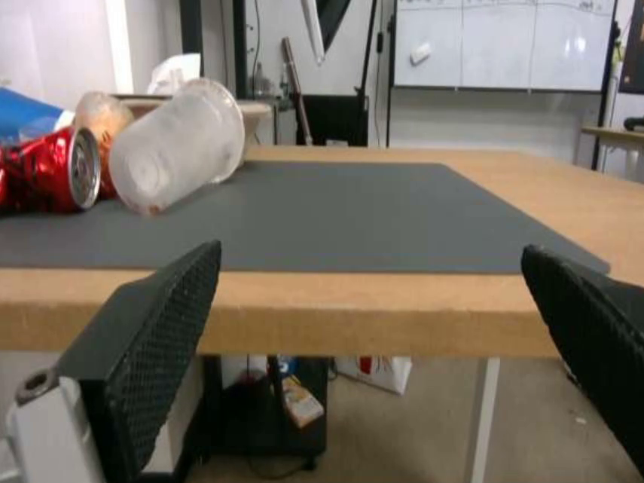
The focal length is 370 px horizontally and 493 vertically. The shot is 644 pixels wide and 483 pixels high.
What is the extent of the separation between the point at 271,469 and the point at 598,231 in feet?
3.463

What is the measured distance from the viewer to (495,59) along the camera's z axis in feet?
8.030

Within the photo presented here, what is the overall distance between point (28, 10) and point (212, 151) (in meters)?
0.726

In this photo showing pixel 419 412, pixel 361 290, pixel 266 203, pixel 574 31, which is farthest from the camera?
pixel 574 31

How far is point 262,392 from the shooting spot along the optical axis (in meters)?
1.292

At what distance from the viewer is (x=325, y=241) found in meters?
0.266

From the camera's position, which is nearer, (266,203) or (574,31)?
(266,203)

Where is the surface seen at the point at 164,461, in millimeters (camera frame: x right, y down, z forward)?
(-443, 467, 1058)

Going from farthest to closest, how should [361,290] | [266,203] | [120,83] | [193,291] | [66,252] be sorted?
[120,83] → [266,203] → [66,252] → [361,290] → [193,291]

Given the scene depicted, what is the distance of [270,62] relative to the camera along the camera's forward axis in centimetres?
276.9

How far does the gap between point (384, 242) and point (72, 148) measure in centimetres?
25.9

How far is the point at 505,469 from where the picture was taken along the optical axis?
111.3 centimetres

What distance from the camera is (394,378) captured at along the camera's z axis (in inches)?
55.08

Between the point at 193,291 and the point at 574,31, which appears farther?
the point at 574,31

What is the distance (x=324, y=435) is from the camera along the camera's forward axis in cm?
113.0

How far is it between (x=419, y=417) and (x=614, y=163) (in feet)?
7.520

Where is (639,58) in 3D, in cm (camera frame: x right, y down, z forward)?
(98.5, -42.6, 107.9)

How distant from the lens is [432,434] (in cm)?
124.6

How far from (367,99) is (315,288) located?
2745mm

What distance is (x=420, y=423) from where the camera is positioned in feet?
4.225

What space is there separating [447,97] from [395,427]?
2.169m

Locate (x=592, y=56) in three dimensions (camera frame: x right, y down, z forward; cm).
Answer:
(185.7, -95.5, 240.7)

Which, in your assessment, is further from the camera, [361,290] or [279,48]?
[279,48]
